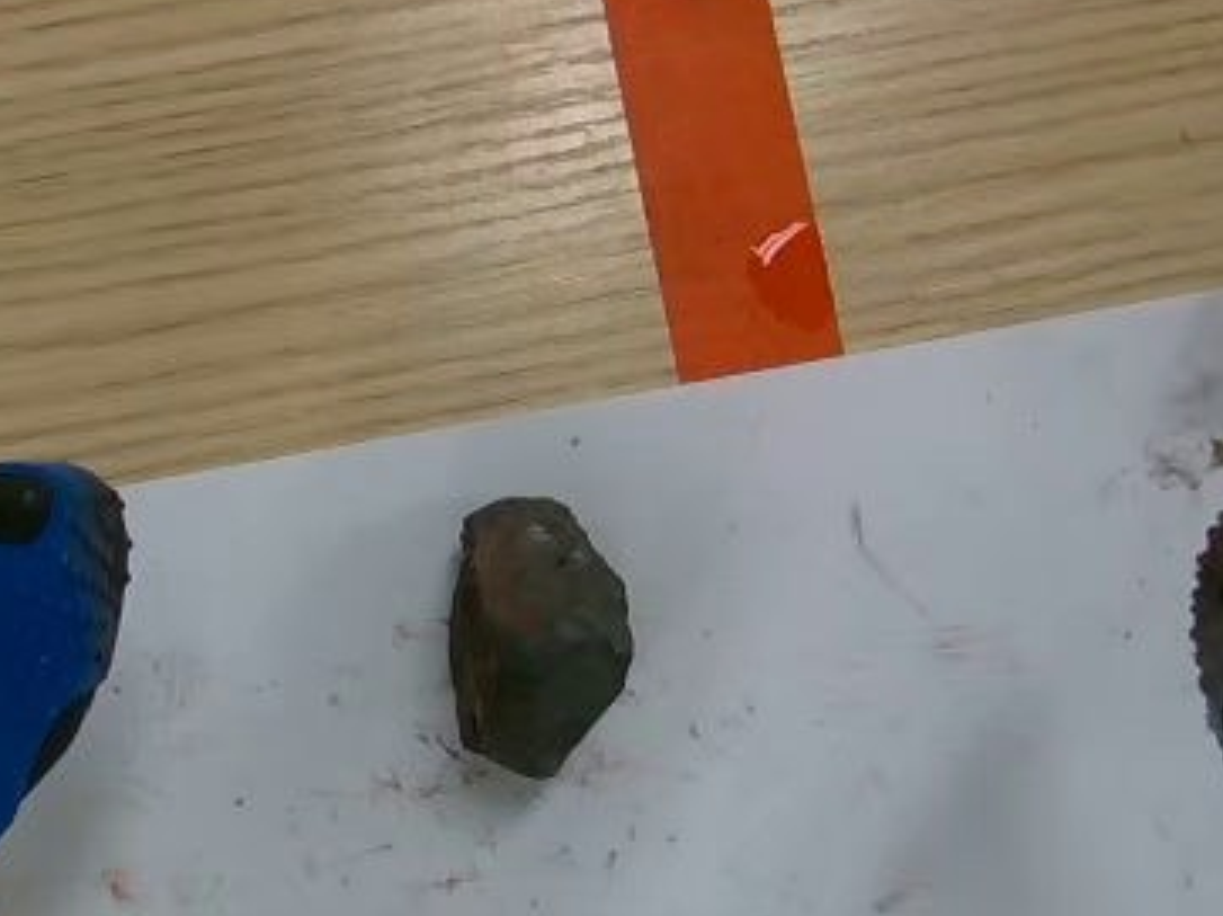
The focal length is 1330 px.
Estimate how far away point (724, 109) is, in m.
0.161
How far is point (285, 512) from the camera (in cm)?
15.3
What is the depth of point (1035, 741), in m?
0.156
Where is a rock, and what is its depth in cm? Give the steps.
Position in the image: (542, 637)
Opposite edges: (538, 498), (538, 779)
Span in pixels = 779 - 498 = 281 px
True span ≈ 3.0 cm
Depth = focal length · true span / span in pixels = 1330 · 3.0 / 281 = 14.2 cm
